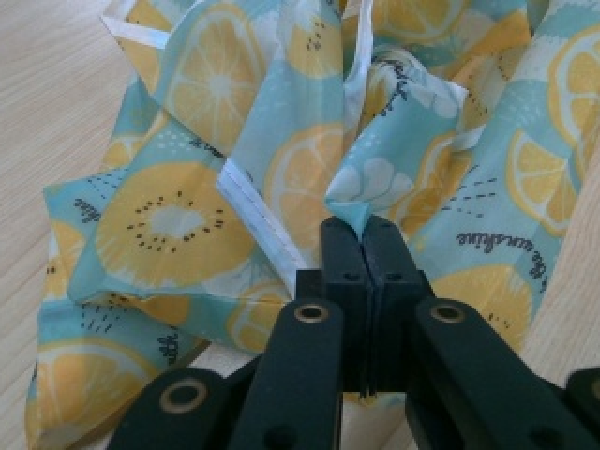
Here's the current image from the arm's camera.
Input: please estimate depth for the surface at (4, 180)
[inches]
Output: Somewhere near 6.9in.
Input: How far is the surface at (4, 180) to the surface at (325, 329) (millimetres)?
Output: They're about 172mm apart.
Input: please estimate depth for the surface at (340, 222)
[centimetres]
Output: I'd say 11.0cm.
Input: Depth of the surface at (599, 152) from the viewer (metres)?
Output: Roughly 0.154m.
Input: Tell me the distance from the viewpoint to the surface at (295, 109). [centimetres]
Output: The depth is 12.9cm.
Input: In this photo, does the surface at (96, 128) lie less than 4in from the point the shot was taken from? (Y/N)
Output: N
